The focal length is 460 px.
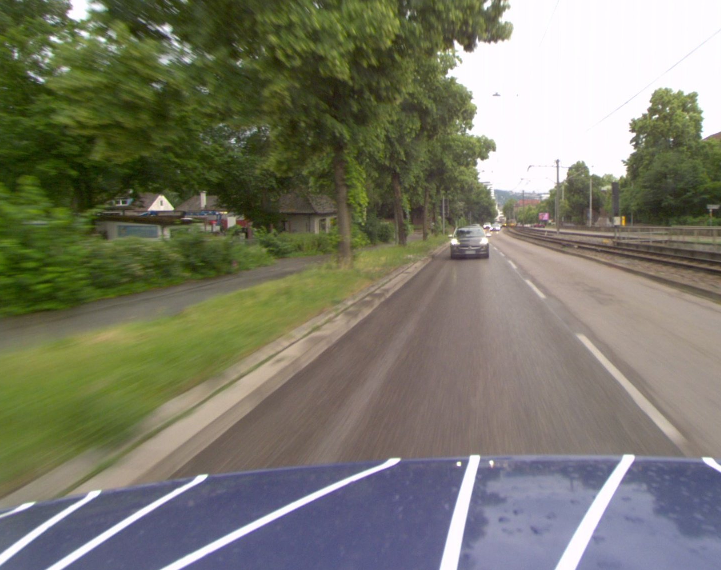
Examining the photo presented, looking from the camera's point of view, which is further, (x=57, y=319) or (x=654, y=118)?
(x=654, y=118)

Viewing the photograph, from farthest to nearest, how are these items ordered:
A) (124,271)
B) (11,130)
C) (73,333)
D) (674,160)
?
(674,160) → (11,130) → (124,271) → (73,333)

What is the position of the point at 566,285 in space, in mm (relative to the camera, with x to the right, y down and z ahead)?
(5380, 63, 11087)

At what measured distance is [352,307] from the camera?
8736mm

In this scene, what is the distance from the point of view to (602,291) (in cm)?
981

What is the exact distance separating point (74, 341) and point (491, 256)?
17034mm

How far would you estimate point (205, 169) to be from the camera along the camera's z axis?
3120 cm

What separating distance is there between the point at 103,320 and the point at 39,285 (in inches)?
46.8

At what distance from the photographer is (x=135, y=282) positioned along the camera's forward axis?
12.0 metres

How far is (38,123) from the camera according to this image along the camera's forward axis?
2299 cm

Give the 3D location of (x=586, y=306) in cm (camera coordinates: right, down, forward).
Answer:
(448, 48, 834)

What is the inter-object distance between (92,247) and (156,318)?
280cm

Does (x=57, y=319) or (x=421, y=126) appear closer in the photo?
(x=57, y=319)

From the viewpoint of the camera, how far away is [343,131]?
38.8 feet

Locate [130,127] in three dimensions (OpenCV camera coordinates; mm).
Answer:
(-4254, -3116, 9943)

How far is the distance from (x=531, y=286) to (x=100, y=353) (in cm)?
879

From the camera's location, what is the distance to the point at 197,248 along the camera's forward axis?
14.3 meters

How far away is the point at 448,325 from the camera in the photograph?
7594 mm

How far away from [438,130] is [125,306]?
1809 centimetres

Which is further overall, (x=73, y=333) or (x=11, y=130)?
(x=11, y=130)

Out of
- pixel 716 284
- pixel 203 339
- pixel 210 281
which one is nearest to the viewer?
pixel 203 339

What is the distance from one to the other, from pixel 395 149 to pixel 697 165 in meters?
41.6

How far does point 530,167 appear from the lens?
44345 millimetres
